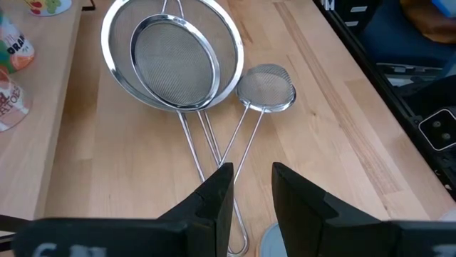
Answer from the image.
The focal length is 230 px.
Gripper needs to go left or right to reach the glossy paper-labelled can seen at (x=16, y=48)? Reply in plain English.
The glossy paper-labelled can seen at (x=16, y=48) is positioned to the gripper's left.
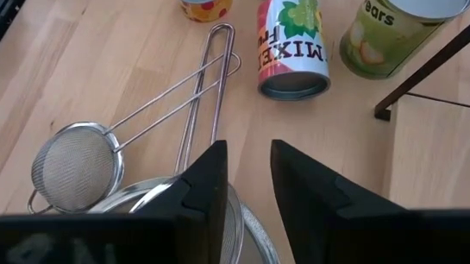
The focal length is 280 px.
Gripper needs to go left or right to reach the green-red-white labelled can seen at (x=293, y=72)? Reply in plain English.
The green-red-white labelled can seen at (x=293, y=72) is positioned to the gripper's right.
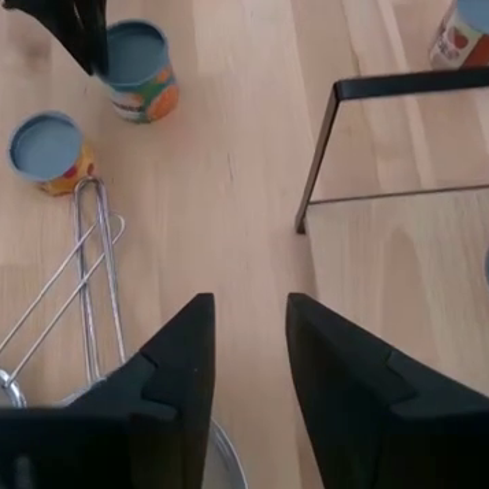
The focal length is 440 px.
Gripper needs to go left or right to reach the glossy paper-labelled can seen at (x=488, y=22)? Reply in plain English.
The glossy paper-labelled can seen at (x=488, y=22) is positioned to the gripper's right.
